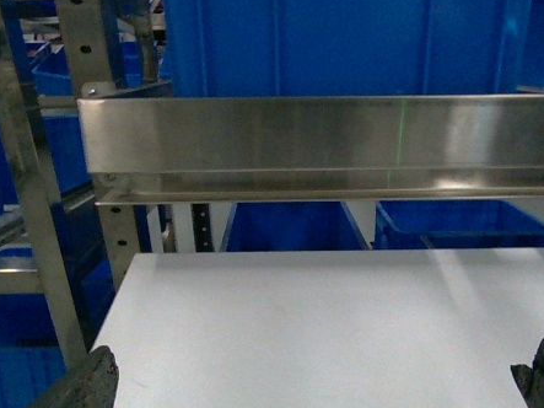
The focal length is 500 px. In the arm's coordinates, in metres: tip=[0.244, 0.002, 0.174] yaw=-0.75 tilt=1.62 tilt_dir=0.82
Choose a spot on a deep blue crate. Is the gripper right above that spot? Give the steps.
Deep blue crate: at (284, 20)
Going straight down, the gripper lands: below the picture
Gap right in the picture ≈ -0.006 m
Gap up in the picture ≈ 0.398 m
Picture right, in the arm's axes = (cos(yaw), sin(yaw)) = (cos(-0.75), sin(-0.75)) = (0.732, -0.682)
Picture up, in the arm's axes = (-sin(yaw), cos(yaw)) = (0.682, 0.732)
Move = gap right × picture right + gap up × picture up = -0.006 × (0.732, -0.682) + 0.398 × (0.682, 0.732) = (0.267, 0.295) m
New position = tip + move = (0.244, 0.002) + (0.267, 0.295) = (0.511, 0.297) m
Distance to move = √(0.267² + 0.295²) = 0.398 m
Lined up (within 0.02 m)? 0.398 ≥ 0.02, so no
